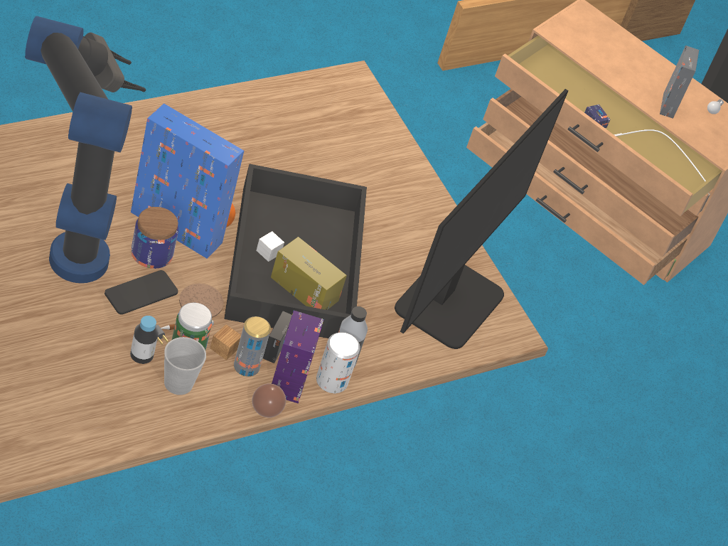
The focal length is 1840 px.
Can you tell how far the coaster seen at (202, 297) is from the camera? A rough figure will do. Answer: about 3.8 m
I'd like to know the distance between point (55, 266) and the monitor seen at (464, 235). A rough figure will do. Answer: about 0.8 m
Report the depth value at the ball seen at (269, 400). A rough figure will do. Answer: about 3.6 m
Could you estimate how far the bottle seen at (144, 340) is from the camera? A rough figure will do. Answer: about 3.6 m
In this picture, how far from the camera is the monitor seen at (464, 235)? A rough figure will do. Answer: about 3.6 m
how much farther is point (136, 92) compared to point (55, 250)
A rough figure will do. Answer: about 1.5 m
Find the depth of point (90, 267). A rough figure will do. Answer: about 3.7 m
